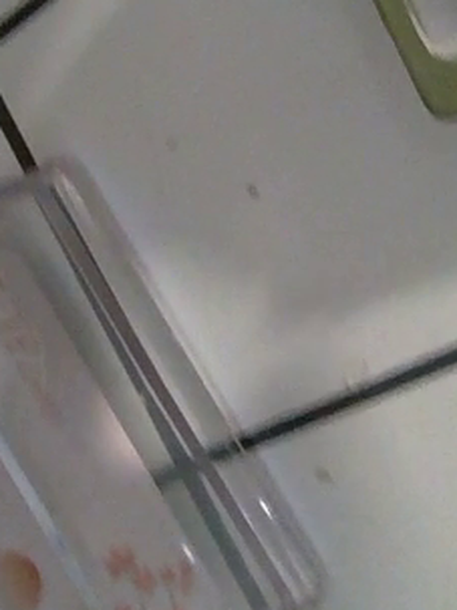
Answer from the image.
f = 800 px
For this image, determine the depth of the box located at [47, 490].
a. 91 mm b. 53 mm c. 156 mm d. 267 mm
c
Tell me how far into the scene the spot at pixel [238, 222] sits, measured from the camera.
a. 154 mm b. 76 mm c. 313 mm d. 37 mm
a
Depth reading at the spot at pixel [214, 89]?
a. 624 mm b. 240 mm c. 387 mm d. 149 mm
d
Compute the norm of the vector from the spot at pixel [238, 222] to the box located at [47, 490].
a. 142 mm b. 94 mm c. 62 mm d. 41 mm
c
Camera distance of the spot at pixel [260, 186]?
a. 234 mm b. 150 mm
b
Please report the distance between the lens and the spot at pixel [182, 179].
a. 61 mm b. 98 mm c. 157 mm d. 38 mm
c
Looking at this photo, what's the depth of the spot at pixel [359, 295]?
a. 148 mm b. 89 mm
a
